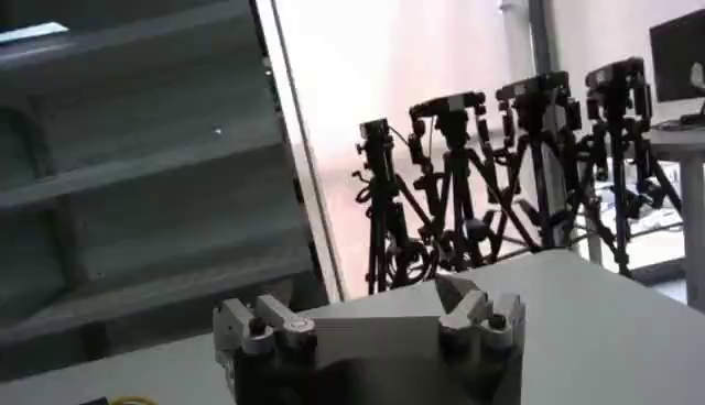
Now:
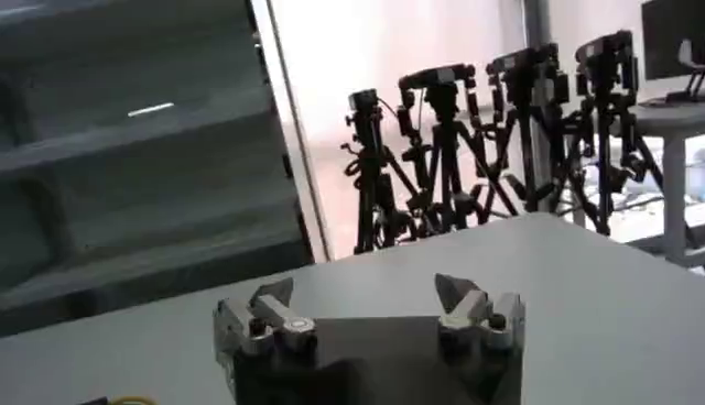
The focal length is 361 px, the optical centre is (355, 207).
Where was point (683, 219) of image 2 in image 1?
[704, 246]
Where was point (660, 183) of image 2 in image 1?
[679, 209]
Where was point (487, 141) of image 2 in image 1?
[498, 166]
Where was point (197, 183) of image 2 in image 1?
[209, 211]
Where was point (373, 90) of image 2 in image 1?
[384, 120]
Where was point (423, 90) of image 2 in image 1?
[433, 118]
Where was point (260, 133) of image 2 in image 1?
[272, 162]
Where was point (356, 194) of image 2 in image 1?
[367, 222]
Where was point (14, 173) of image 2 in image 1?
[33, 203]
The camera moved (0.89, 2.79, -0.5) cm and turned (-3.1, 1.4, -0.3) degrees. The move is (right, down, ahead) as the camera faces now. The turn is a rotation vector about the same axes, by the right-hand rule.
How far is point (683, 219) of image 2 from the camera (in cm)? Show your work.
In image 1: (704, 246)
Lens distortion: small
With the camera's turn undone = (704, 246) rotated by (3.1, -1.4, 0.3) degrees = (686, 227)
Disparity in y = 227 − 219 = 8 px, too small to triangulate
Depth by eye ≈ 128.1 cm
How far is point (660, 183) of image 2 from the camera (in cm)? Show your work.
In image 1: (679, 209)
Lens distortion: small
With the camera's turn undone = (679, 209) rotated by (3.1, -1.4, 0.3) degrees = (664, 191)
Disparity in y = 191 − 183 = 8 px, too small to triangulate
Depth by eye ≈ 131.2 cm
